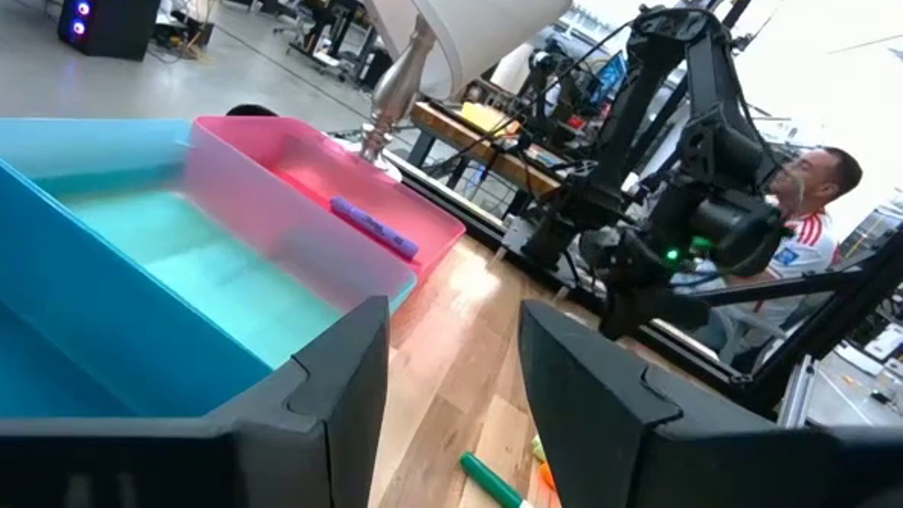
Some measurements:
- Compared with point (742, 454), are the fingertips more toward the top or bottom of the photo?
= top
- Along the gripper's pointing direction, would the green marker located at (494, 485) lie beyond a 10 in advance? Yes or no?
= no
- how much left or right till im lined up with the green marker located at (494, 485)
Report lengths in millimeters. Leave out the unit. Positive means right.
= 40
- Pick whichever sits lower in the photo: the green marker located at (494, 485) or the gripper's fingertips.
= the green marker located at (494, 485)
